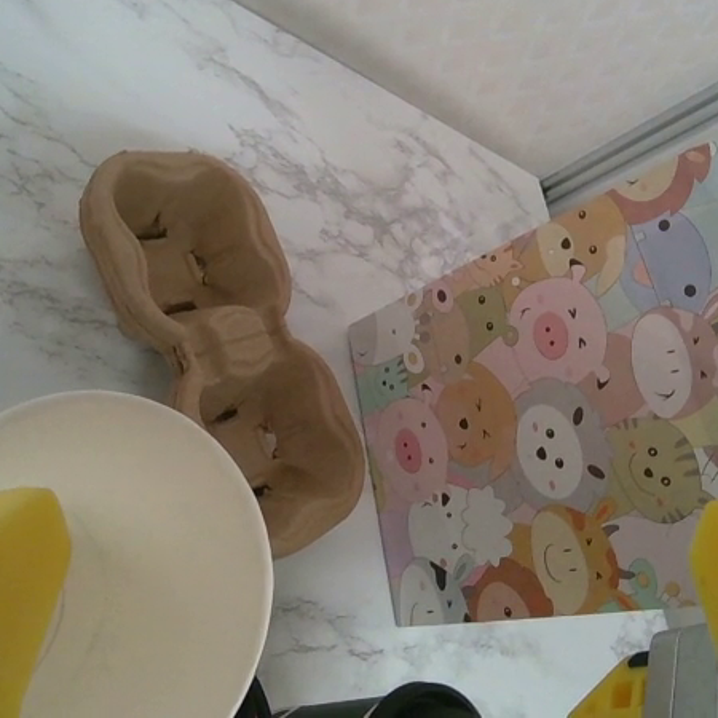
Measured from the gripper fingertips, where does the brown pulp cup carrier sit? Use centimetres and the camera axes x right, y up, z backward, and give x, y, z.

(-8.2, 3.2, -21.3)

